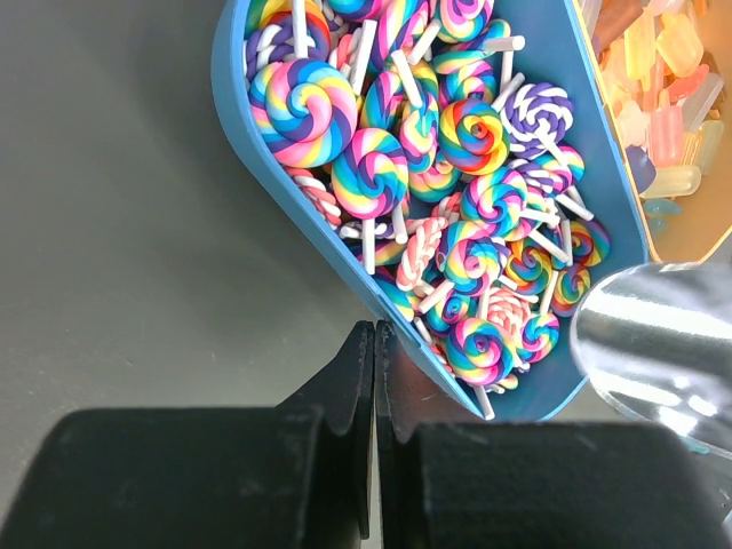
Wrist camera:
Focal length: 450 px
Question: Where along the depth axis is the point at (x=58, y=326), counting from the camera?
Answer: 130 mm

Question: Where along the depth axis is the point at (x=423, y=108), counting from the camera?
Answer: 144 mm

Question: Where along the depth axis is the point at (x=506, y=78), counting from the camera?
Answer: 151 mm

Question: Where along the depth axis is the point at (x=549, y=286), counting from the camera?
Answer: 188 mm

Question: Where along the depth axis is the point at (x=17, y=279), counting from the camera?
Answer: 122 mm

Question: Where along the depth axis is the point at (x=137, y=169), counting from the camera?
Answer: 128 mm

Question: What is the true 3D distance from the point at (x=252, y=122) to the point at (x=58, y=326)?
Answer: 84 mm

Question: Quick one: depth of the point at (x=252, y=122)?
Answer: 109 mm

